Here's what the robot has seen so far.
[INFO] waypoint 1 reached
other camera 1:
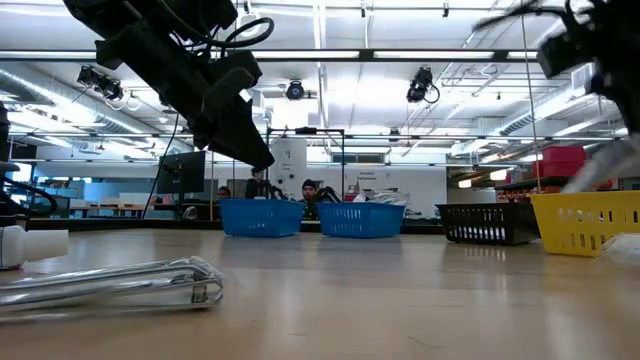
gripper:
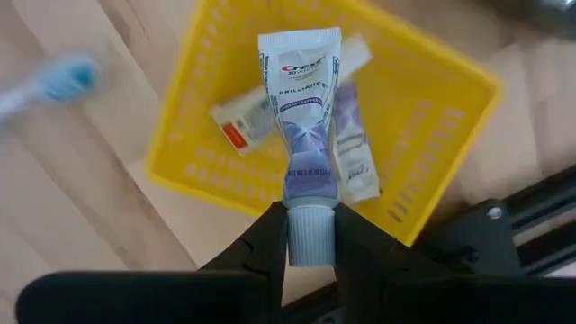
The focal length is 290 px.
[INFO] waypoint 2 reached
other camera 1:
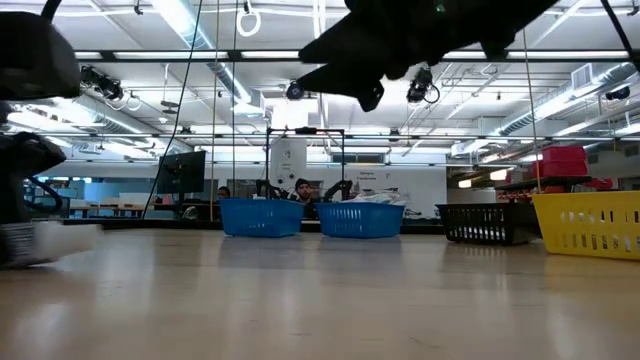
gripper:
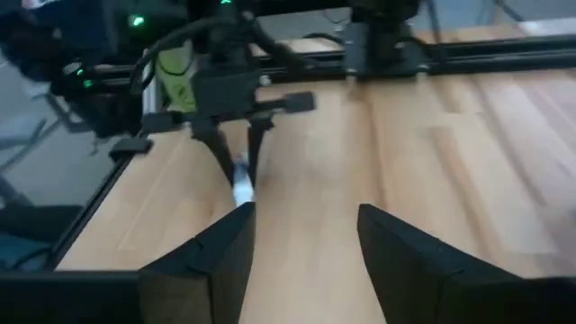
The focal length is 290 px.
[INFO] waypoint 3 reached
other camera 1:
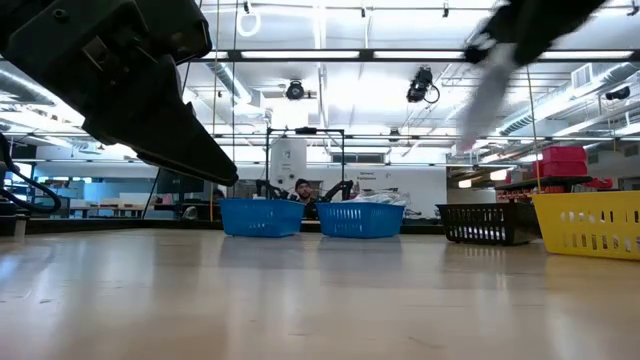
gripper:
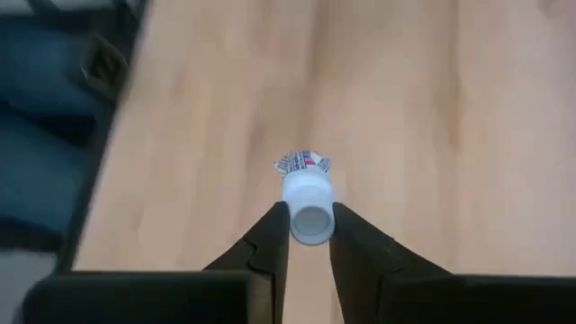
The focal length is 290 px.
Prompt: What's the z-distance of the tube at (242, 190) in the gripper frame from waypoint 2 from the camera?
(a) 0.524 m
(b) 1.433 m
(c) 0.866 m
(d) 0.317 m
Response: (d)

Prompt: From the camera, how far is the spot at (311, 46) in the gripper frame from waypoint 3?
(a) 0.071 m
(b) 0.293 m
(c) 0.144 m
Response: (b)

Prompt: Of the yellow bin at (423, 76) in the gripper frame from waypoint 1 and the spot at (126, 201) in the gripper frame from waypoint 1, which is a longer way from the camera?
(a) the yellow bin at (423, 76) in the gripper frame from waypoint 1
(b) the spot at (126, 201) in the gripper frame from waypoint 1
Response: (b)

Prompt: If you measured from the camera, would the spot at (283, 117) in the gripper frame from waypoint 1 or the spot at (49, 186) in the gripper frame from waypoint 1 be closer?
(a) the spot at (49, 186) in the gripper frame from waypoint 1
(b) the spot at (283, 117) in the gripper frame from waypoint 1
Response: (b)

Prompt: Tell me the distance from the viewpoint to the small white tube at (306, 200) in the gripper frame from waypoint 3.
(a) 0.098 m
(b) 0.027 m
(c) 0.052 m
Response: (a)

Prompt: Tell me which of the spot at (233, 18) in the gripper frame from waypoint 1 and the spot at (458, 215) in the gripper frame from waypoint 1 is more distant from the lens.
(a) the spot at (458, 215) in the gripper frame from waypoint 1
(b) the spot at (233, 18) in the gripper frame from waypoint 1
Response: (a)

